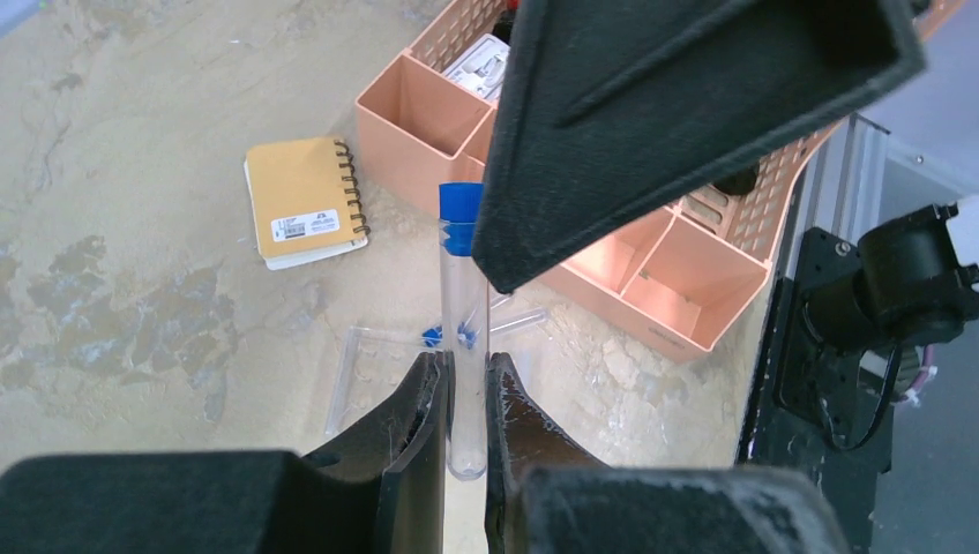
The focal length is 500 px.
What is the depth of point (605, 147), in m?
0.087
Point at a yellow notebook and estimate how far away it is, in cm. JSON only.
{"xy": [311, 222], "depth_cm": 39.2}
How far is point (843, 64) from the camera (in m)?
0.069
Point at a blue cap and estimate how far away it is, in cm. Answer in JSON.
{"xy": [460, 195], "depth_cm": 11.6}
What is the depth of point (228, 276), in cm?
37.4
